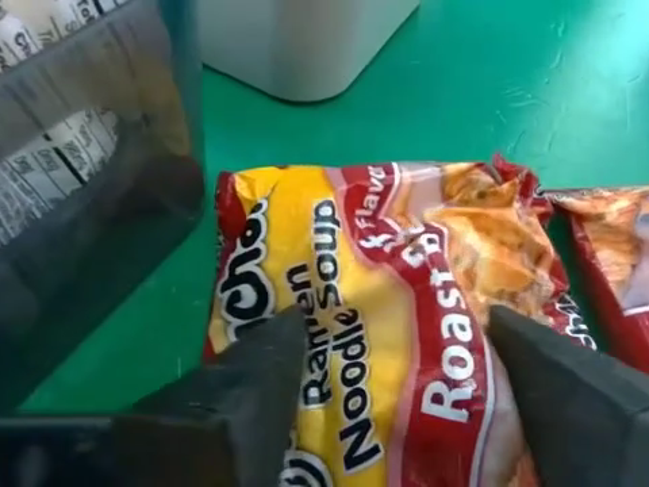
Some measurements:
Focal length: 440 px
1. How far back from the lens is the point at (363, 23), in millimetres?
It's roughly 163 mm from the lens.
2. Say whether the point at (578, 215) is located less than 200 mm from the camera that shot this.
Yes.
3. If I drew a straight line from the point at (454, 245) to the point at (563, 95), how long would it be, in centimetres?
14 cm or so.
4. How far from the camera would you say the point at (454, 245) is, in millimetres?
I'd say 103 mm.
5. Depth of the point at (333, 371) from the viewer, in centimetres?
It's about 9 cm away.
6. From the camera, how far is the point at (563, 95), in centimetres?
Somewhere near 20 cm.
